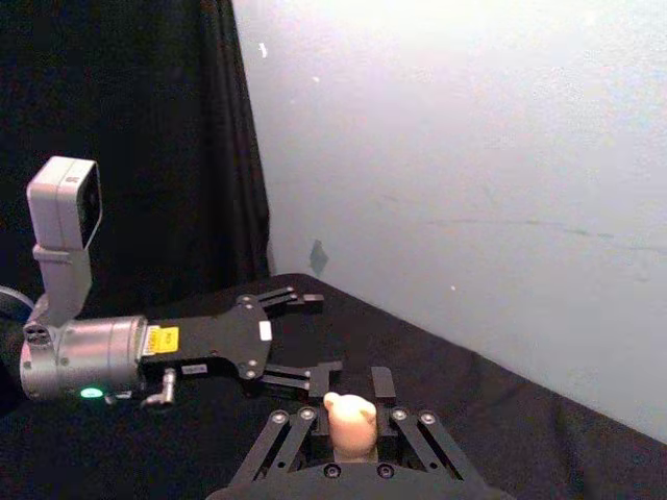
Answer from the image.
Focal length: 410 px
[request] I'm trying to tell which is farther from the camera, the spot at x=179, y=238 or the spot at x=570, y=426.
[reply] The spot at x=179, y=238
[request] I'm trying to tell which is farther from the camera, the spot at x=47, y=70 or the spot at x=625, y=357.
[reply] The spot at x=47, y=70
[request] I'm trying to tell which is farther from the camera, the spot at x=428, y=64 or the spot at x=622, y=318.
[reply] The spot at x=428, y=64
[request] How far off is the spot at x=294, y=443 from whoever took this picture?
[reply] 4.7 in
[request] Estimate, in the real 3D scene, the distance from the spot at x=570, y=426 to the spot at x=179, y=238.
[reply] 31.4 in
